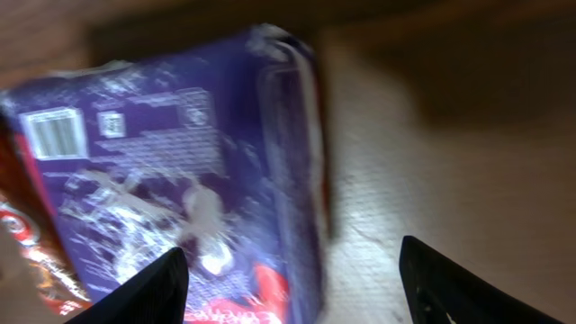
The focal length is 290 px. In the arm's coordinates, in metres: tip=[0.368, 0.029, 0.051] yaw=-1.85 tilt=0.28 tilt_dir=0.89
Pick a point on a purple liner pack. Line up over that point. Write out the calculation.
Purple liner pack: at (168, 142)
Spot straight below the gripper: (316, 193)
Offset right in the image ≈ -0.055 m
Offset up in the image ≈ 0.032 m
Image right, in the arm's axes = (cos(yaw), sin(yaw)) = (cos(-1.85), sin(-1.85)) = (-0.276, -0.961)
Image up, in the arm's axes = (-sin(yaw), cos(yaw)) = (0.961, -0.276)
Move = offset right × image right + offset up × image up = -0.055 × (-0.276, -0.961) + 0.032 × (0.961, -0.276) = (0.046, 0.044) m
Goal = tip + move = (0.368, 0.029) + (0.046, 0.044) = (0.414, 0.073) m
Length of the move = √(0.046² + 0.044²) = 0.064 m
Lined up already (within 0.02 m)? 0.064 ≥ 0.02, so no
